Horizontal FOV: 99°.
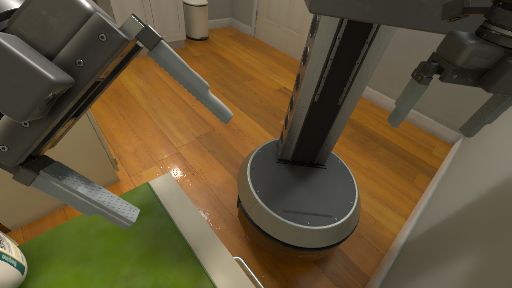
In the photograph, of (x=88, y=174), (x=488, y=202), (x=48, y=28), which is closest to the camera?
(x=48, y=28)

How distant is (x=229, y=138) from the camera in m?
1.418

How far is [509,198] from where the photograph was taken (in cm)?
51.9

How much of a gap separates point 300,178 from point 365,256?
47.3 cm

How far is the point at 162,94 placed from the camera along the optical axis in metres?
1.665

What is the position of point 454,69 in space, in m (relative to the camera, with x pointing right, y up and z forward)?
(0.232, 0.087, 0.257)

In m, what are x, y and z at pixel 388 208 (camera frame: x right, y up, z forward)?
(0.714, -0.348, 1.189)

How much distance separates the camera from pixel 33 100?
0.115 metres

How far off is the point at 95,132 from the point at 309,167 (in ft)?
2.937

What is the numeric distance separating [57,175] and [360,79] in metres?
0.750

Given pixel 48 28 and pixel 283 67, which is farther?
pixel 283 67

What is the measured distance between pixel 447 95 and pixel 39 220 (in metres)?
2.465

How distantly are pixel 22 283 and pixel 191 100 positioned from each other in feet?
4.792

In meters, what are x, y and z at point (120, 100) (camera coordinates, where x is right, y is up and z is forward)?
(-0.954, 0.306, 1.552)

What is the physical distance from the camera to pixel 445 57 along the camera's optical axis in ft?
0.881

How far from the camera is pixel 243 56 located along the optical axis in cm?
232.3

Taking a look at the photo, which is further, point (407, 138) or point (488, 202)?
point (407, 138)

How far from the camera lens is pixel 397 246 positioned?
0.947 meters

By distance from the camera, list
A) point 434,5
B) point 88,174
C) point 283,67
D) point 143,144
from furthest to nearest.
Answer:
1. point 283,67
2. point 143,144
3. point 88,174
4. point 434,5

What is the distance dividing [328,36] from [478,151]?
99.9 centimetres

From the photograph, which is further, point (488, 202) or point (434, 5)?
point (488, 202)

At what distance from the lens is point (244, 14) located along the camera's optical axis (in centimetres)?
271.3

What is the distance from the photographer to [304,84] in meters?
0.718
